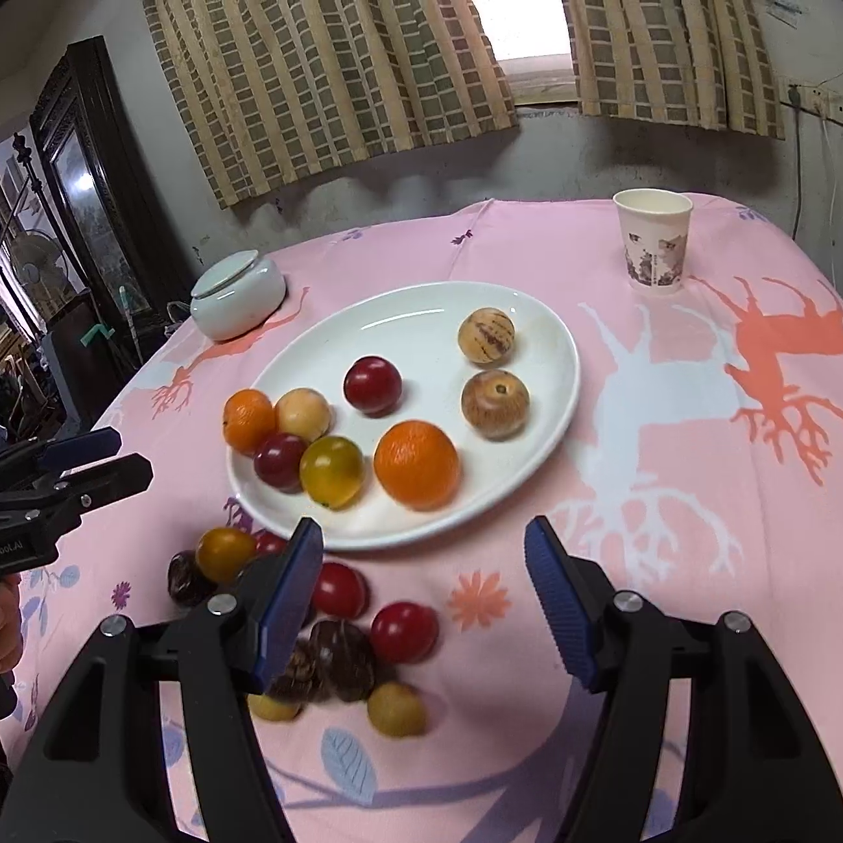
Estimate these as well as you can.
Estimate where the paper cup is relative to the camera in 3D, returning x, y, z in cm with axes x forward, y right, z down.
26.3, 18.7, -15.0
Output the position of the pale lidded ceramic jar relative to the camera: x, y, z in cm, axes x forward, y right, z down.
44.5, -23.5, -16.1
